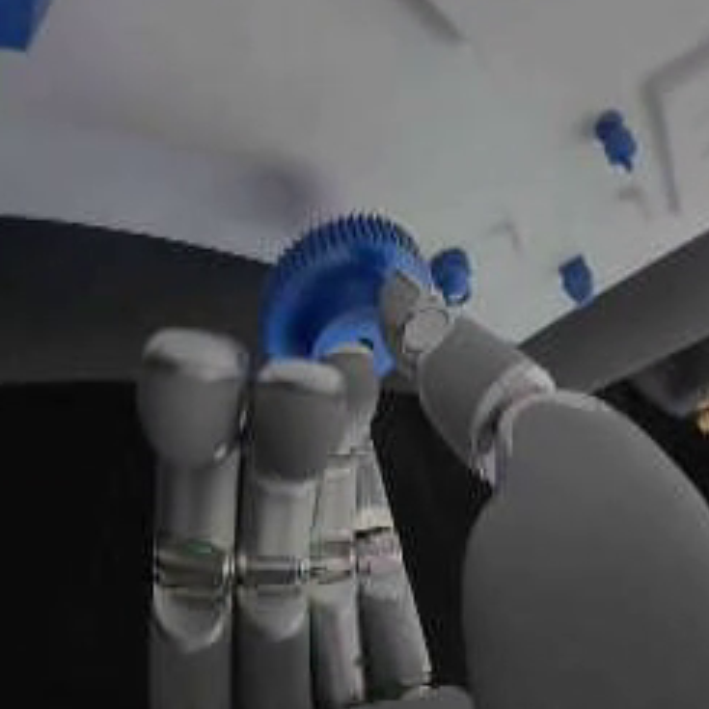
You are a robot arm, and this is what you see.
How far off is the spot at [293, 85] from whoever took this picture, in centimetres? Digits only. 11.7
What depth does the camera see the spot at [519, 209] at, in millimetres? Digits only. 185
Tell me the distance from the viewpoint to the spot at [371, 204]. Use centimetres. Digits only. 16.9
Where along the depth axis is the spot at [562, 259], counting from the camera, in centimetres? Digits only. 23.1
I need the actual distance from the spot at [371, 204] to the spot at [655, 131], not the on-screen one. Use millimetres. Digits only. 134
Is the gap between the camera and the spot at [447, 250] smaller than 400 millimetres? Yes
